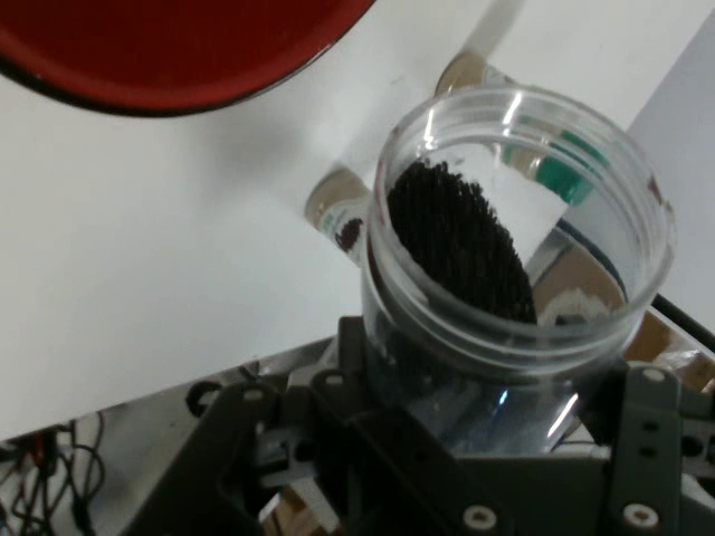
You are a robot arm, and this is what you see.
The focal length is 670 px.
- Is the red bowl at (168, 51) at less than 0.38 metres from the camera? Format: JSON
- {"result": true}
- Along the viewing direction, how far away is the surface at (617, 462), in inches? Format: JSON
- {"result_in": 4.3}
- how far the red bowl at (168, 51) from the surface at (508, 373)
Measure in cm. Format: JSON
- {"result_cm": 12.0}
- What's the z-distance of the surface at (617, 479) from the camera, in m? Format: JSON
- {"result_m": 0.103}
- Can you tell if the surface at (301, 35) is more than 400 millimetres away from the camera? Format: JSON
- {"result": false}
